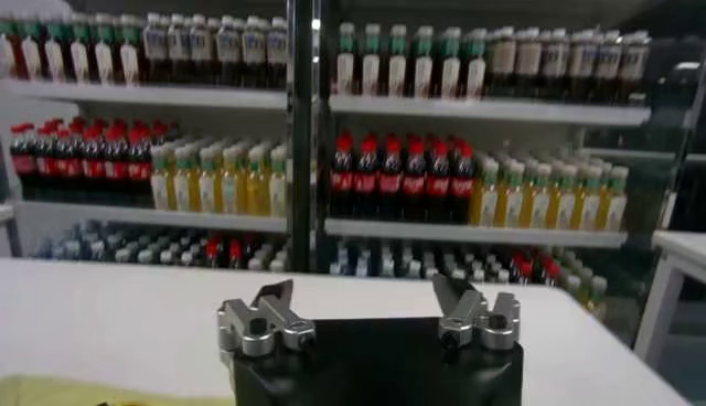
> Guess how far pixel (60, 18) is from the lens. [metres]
1.028 m
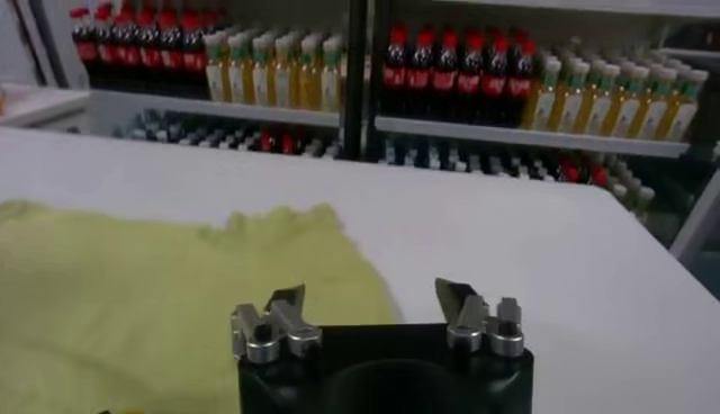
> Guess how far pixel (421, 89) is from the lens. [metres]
1.079 m
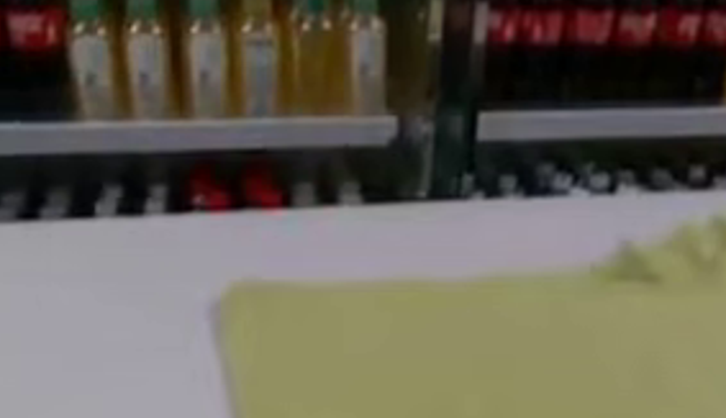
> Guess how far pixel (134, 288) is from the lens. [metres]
0.547 m
